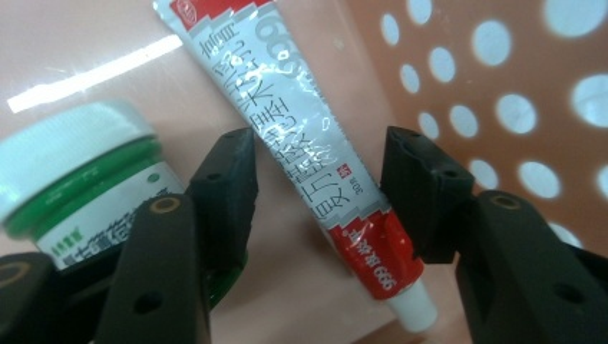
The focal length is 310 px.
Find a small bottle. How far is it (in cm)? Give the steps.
Location: (85, 168)
Edge pixels: (48, 117), (111, 244)
Size in pixels = sqrt((111 - 48)^2 + (244 - 117)^2) = 142 px
True size ≈ 2.9 cm
Depth = focal length * true size / size in pixels = 310 * 2.9 / 142 = 6.3 cm
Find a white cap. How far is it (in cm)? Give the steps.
Location: (410, 304)
Edge pixels: (398, 320), (431, 298)
Size in pixels = sqrt((431 - 398)^2 + (320 - 298)^2) = 40 px
True size ≈ 1.3 cm
Depth = focal length * true size / size in pixels = 310 * 1.3 / 40 = 10.1 cm
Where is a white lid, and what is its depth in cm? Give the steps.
Location: (53, 146)
Edge pixels: (45, 121), (72, 169)
Size in pixels = sqrt((72 - 45)^2 + (169 - 121)^2) = 55 px
True size ≈ 1.1 cm
Depth = focal length * true size / size in pixels = 310 * 1.1 / 55 = 6.2 cm
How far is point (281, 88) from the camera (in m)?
0.093
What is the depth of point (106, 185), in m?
0.067
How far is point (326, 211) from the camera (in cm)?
9.3
